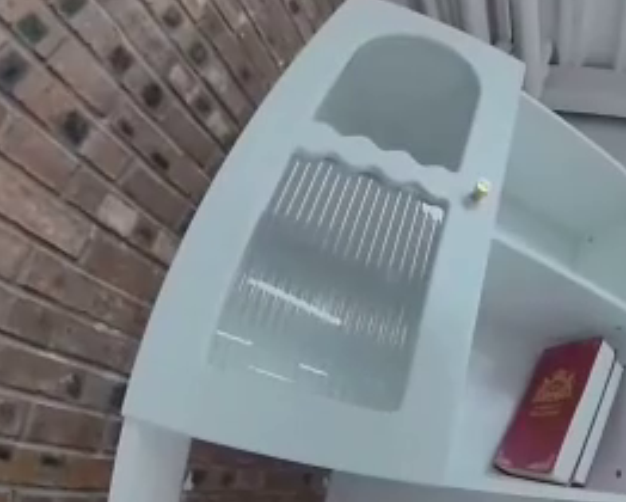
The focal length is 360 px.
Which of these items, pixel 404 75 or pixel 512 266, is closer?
pixel 512 266

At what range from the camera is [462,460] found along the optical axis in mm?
531

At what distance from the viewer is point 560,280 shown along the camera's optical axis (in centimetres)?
44.6

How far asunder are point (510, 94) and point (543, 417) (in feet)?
1.760

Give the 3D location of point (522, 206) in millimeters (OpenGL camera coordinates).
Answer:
(462, 129, -765)

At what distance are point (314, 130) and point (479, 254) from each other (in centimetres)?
23.6

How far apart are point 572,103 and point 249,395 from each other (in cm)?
160.4

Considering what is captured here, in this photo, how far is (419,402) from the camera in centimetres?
31.2

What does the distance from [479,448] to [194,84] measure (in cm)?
81.8

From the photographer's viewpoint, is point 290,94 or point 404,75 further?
point 404,75

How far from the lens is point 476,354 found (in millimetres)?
610

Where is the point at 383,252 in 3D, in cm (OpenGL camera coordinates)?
(7.3, 0.0, -39.4)

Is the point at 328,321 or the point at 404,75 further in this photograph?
the point at 404,75

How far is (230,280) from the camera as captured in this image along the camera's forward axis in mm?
368

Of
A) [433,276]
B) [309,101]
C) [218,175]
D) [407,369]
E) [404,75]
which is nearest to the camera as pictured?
[407,369]

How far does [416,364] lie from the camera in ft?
1.076

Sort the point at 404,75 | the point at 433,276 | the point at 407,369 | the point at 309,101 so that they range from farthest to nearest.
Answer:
the point at 404,75 → the point at 309,101 → the point at 433,276 → the point at 407,369

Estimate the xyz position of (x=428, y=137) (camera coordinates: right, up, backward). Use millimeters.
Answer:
(137, 152, -469)

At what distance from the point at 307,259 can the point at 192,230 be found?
11.5cm

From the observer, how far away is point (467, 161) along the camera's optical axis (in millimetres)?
443

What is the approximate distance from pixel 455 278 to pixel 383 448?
19.3 cm

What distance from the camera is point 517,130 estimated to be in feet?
2.067

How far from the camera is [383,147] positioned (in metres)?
0.454
